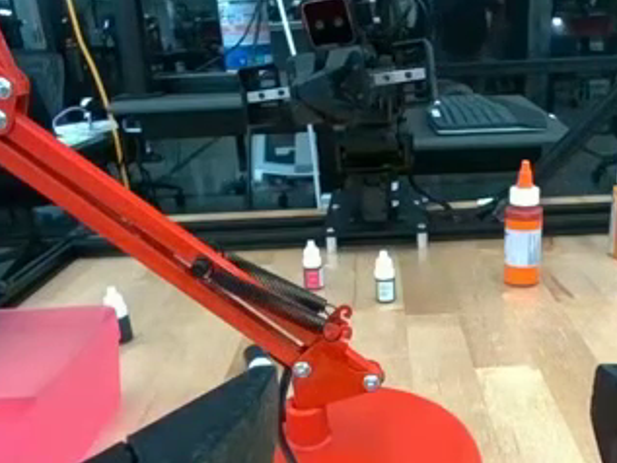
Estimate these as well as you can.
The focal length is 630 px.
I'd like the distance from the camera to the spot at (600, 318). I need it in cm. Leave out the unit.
52.1
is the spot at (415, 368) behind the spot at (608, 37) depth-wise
No.
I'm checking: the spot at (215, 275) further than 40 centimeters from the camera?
No.
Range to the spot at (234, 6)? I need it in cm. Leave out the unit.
167.8
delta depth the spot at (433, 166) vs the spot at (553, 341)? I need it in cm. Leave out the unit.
60.7
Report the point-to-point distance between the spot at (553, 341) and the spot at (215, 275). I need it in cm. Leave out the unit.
31.2
